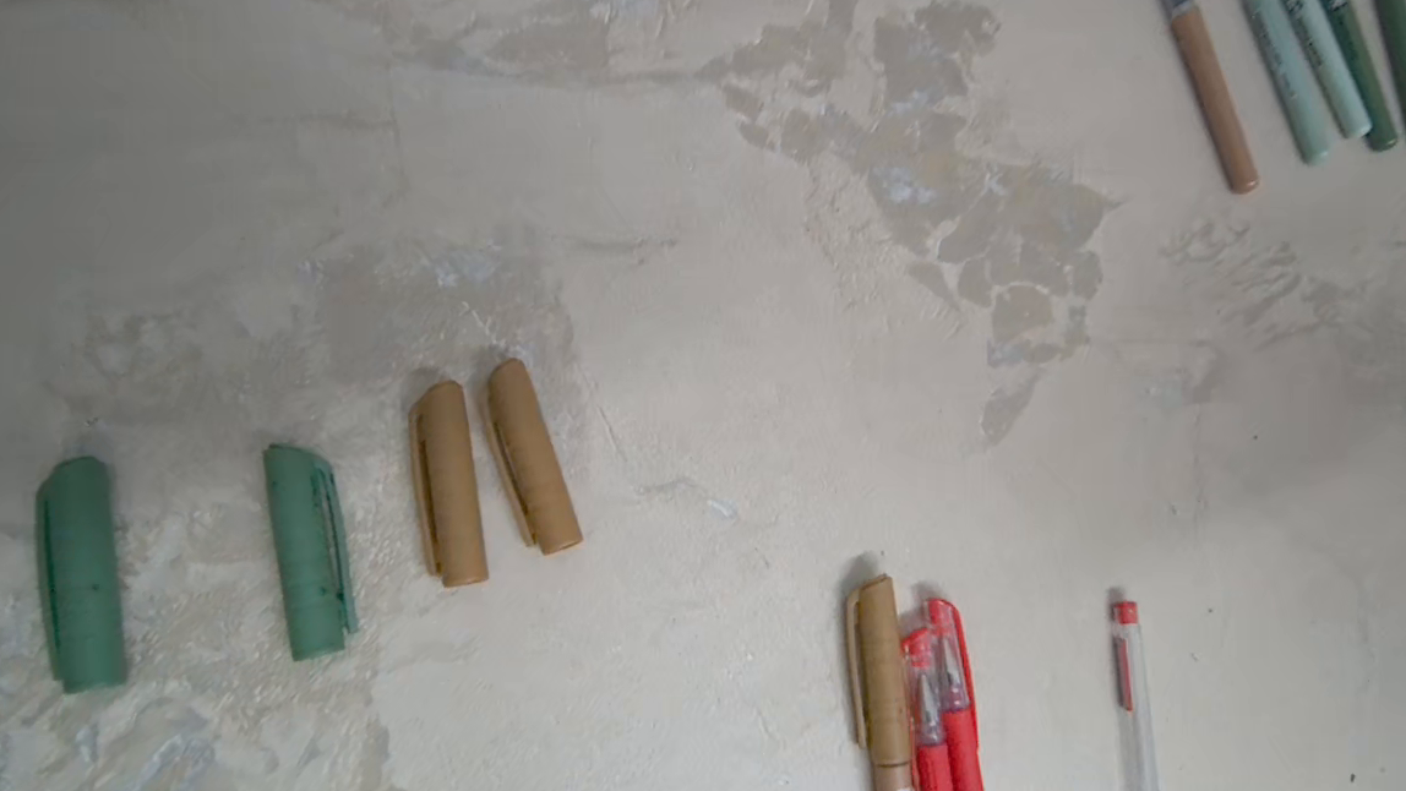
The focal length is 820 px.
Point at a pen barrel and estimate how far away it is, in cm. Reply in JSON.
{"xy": [1186, 23], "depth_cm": 37.1}
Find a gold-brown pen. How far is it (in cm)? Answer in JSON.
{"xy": [876, 647], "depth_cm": 28.0}
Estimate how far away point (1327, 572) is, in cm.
35.6
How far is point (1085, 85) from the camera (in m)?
0.358
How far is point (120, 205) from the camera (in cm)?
24.5
